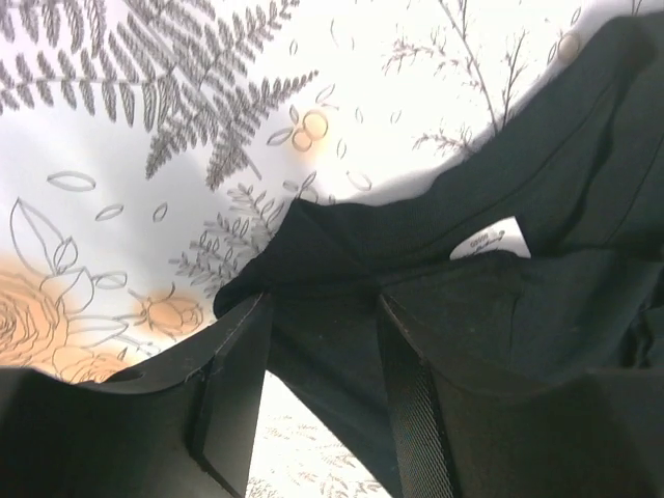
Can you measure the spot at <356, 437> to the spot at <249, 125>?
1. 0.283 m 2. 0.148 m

2.

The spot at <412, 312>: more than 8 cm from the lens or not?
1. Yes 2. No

1.

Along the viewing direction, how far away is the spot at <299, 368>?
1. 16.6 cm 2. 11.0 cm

1.

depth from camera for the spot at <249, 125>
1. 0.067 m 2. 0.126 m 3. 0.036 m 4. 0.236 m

2.

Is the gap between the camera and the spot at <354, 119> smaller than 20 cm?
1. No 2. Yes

2.

